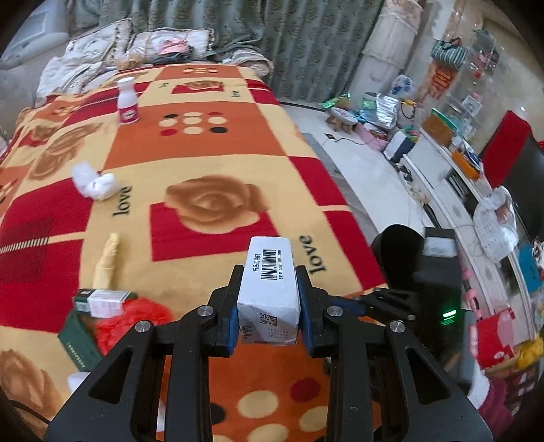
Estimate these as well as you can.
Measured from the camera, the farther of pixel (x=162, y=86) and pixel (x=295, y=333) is pixel (x=162, y=86).
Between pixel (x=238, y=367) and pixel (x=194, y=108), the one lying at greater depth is pixel (x=194, y=108).
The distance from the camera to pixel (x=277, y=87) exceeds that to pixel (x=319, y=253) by 1.571 m.
